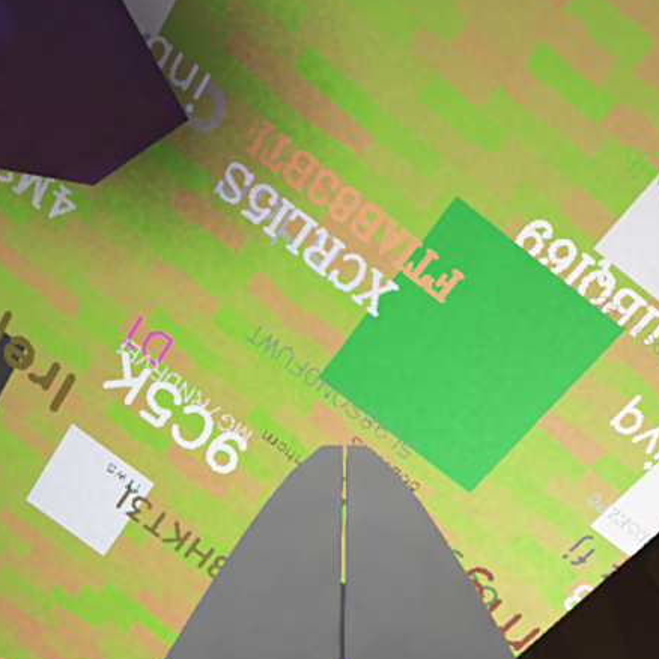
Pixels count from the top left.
approach-axis distance from the fingertips to the box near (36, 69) ... 5.6 centimeters.
required lateral move for the box ... Left.
remaining gripper advance to pixel (280, 21) ... 12.7 centimeters.
pixel (176, 130) approach-axis distance ahead of gripper ... 11.8 centimeters.
L/R offset from the fingertips to pixel (280, 21) ... Left 2.3 centimeters.
pixel (176, 130) horizontal offset from tool tip ... Left 6.0 centimeters.
